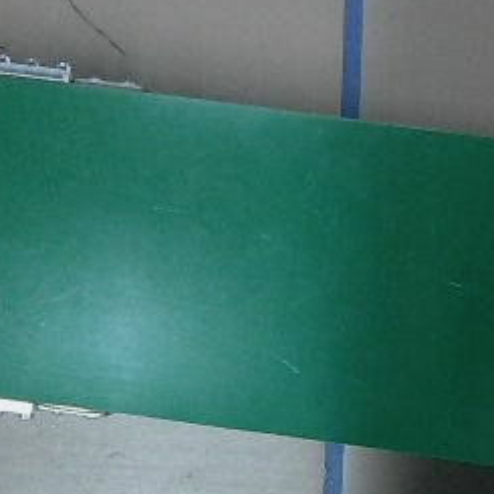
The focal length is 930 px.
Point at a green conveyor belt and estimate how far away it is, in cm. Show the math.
Pixel: (460, 297)
Opposite edges: (408, 449), (449, 133)
Size in pixels = √((449 − 408)² + (449 − 133)²) = 319 px
True size ≈ 14.7 cm
Distance = focal length × true size / size in pixels = 930 × 14.7 / 319 = 42.9 cm
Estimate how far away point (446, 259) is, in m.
0.430
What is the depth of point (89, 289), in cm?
43.3
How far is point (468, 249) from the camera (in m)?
0.429
